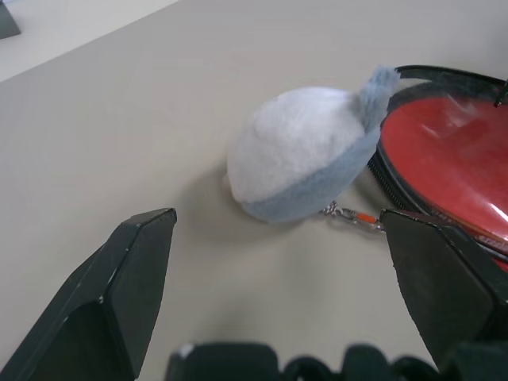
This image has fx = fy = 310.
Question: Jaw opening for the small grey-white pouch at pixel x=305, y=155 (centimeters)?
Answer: 5.5

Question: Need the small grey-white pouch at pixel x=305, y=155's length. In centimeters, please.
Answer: 9.1

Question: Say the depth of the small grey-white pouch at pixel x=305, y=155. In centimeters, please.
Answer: 13.8

